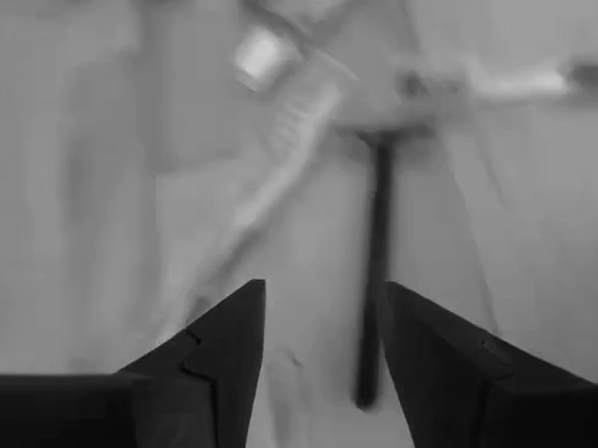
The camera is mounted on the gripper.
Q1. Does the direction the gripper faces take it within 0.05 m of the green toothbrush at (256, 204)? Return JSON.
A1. {"value": true}

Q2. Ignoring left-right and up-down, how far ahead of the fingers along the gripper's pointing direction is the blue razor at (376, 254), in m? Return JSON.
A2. {"value_m": 0.054}

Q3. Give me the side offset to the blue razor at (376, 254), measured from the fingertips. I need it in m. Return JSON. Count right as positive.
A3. {"right_m": 0.024}

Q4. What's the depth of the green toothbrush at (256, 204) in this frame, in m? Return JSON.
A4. {"value_m": 0.181}

